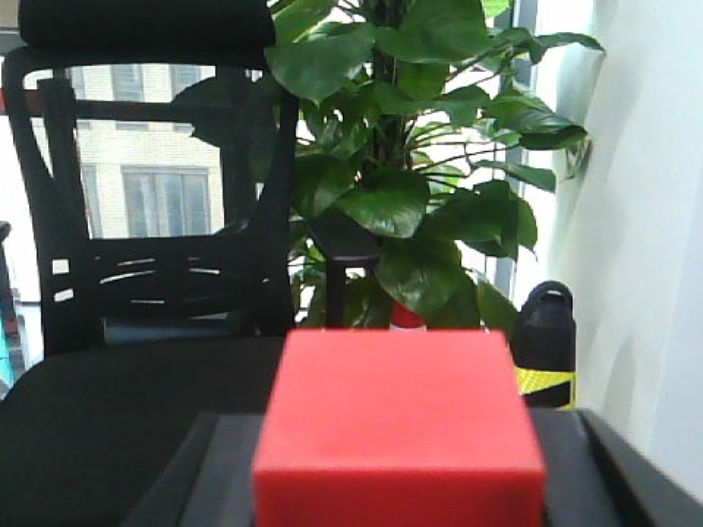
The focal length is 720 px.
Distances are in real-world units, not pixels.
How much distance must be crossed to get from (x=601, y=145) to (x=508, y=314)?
396 millimetres

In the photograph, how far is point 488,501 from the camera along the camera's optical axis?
75 mm

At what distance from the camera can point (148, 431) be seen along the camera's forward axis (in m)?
1.047

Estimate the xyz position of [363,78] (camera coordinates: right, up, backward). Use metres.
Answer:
(0.024, 0.353, -1.379)

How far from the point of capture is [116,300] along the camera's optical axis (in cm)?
130.0

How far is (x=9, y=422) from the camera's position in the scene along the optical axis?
1.066m

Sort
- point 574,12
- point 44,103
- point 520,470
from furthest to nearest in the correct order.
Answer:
point 574,12 > point 44,103 > point 520,470

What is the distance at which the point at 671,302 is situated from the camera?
109.4 cm

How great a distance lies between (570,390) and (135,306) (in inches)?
30.17

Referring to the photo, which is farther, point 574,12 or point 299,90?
point 574,12

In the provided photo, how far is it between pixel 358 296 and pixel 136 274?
441mm

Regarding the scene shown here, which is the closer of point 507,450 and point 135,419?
point 507,450

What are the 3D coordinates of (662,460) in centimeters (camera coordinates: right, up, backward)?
(49.8, -31.6, -114.7)

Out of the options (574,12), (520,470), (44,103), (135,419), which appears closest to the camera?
(520,470)

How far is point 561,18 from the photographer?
168.4 cm

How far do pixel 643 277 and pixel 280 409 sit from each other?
1.220 m

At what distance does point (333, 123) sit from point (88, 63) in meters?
0.422

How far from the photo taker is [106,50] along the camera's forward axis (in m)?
1.245

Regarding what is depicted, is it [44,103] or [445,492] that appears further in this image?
[44,103]

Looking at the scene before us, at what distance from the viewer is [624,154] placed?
1.287 metres

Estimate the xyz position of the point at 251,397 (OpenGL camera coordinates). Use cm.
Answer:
(-15.4, -20.7, -112.8)

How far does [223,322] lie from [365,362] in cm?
130.6

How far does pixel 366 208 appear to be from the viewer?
1288 millimetres
